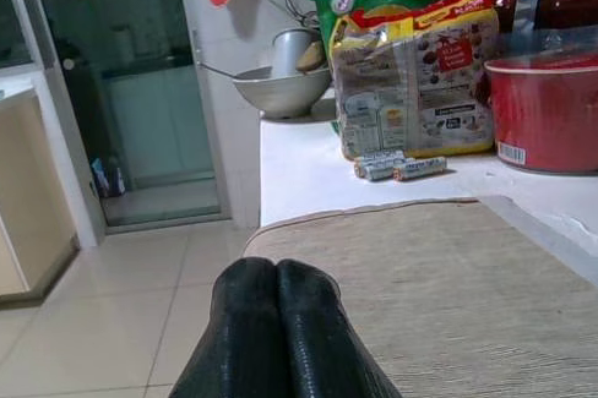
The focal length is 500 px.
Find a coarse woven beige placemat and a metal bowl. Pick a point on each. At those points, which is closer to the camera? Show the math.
Coarse woven beige placemat: pixel (494, 341), depth ≈ 23.3 cm
Metal bowl: pixel (291, 96), depth ≈ 69.7 cm
Comparison: 23.3 < 69.7
Answer: coarse woven beige placemat
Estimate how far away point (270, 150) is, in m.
0.610
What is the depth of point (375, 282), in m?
0.295
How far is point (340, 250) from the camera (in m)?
0.339
